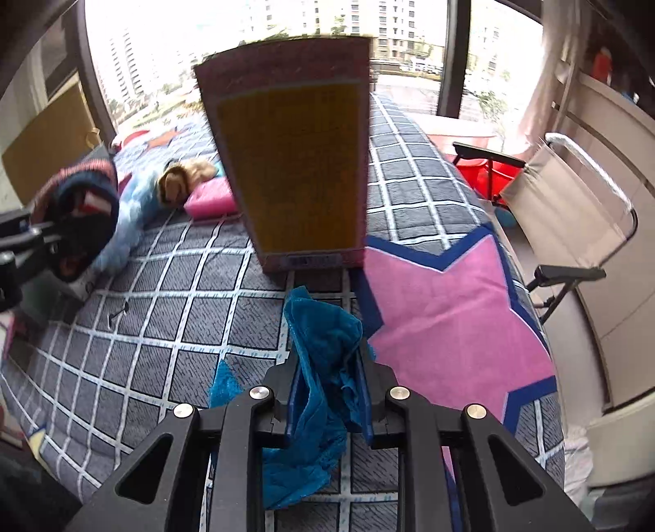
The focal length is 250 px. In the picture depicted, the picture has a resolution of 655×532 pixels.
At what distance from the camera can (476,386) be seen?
11.7 cm

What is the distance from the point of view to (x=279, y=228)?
148mm

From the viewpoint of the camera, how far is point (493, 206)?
2.198 feet

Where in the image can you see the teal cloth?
(323,368)

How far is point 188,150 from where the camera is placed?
35.4 cm

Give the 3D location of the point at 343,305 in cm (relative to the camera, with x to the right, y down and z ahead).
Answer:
(0.9, 1.6, 16.2)

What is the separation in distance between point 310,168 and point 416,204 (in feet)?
0.418

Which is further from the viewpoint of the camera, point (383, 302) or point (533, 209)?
point (533, 209)

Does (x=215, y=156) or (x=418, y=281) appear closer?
(x=418, y=281)

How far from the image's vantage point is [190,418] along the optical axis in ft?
0.197

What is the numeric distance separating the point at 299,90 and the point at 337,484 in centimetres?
18.3

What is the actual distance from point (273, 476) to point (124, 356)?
5.93 inches

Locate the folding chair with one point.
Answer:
(572,205)

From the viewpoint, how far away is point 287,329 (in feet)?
0.505

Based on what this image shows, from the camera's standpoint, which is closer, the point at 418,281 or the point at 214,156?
the point at 418,281

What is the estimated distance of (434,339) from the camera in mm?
139

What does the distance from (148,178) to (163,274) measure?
0.406 ft

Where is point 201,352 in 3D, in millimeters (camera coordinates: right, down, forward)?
(-83, 47, 145)

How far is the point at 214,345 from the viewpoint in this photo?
0.148 meters
